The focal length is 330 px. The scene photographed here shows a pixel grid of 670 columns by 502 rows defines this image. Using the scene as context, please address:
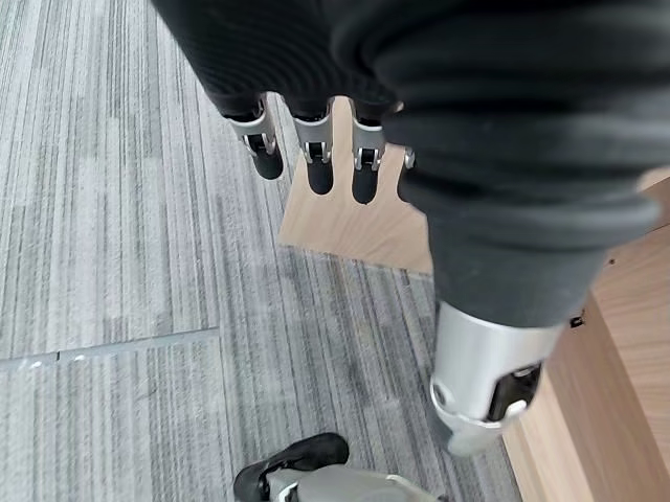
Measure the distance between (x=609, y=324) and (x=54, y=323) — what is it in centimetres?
110.1

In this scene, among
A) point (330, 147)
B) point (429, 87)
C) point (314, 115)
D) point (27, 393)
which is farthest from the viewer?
point (27, 393)

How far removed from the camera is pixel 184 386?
1.774 feet

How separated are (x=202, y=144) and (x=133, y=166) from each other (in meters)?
0.142

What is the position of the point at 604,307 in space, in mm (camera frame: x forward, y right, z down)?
(766, 611, 91)

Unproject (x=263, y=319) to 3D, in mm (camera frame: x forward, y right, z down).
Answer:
(614, -147, 95)

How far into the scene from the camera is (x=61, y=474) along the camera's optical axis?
45.9 centimetres

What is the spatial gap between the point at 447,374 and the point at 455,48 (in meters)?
0.067

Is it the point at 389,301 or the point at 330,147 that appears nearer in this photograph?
the point at 330,147

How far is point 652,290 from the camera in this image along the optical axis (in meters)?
0.664

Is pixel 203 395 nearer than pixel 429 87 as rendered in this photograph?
No

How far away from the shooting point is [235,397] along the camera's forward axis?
1.824 ft

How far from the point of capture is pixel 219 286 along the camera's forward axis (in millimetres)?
613

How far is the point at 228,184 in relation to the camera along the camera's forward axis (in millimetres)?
692

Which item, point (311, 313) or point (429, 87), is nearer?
point (429, 87)

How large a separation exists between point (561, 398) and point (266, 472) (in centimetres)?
58.5

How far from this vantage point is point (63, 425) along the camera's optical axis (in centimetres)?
47.9

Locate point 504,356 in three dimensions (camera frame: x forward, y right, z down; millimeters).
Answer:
(67, 33, 18)

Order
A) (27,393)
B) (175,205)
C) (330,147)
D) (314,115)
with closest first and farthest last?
(314,115) < (330,147) < (27,393) < (175,205)

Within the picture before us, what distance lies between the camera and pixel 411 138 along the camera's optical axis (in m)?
0.057

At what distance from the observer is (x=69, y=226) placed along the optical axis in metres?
0.579

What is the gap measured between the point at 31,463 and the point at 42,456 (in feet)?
0.048

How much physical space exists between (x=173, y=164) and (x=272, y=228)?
9.37 inches
